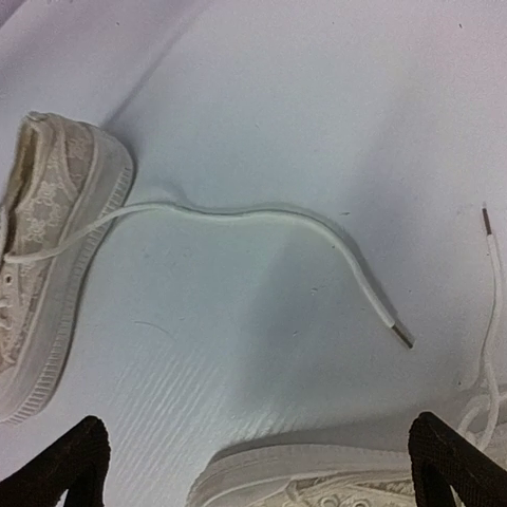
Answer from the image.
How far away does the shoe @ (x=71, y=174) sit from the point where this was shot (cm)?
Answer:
22.1 centimetres.
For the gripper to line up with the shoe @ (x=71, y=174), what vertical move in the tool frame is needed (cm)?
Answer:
Up 3.7 centimetres.
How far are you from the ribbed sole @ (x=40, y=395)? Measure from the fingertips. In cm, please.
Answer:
22.3 centimetres.
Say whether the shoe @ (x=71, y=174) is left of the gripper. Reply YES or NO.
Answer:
YES.
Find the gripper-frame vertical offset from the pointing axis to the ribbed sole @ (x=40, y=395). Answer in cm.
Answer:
Down 11.1 centimetres.
